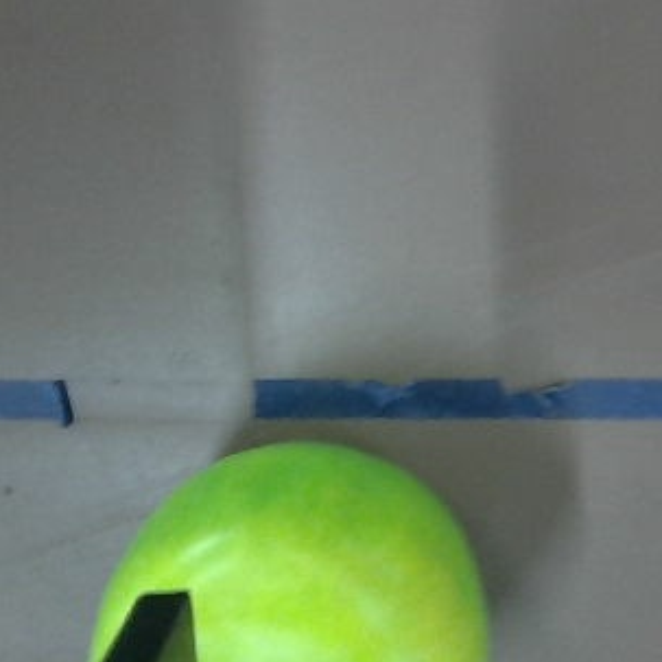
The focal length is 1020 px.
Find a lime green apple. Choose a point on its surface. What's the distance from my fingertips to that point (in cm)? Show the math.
Where the fingertips would meet: pixel (496, 608), depth ≈ 16.0 cm
Lime green apple: pixel (326, 571), depth ≈ 19.1 cm
Forward = object depth - fingertip depth = 19.1 - 16.0 = 3.1 cm
Right of the fingertips ≈ -3.0 cm
Down from the fingertips ≈ 0.4 cm
Distance = sqrt(forward^2 + right^2 + down^2) = sqrt(3.1^2 + (-3.0)^2 + 0.4^2) = 4.3 cm
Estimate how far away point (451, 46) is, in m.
0.22
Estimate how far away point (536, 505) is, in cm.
24.1
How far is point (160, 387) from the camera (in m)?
0.24
